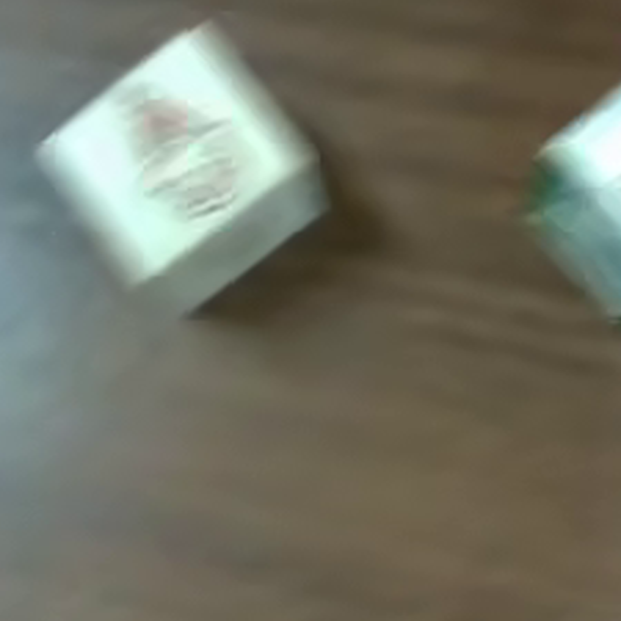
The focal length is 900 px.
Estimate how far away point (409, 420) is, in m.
0.155
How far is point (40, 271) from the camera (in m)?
0.169
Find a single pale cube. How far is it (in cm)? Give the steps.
Location: (180, 164)
Edge pixels: (113, 82), (254, 262)
Size in pixels = sqrt((254 - 113)^2 + (262 - 82)^2) = 229 px
Real size: about 3.7 cm
Depth = focal length * real size / size in pixels = 900 * 3.7 / 229 = 14.5 cm
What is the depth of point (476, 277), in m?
0.155
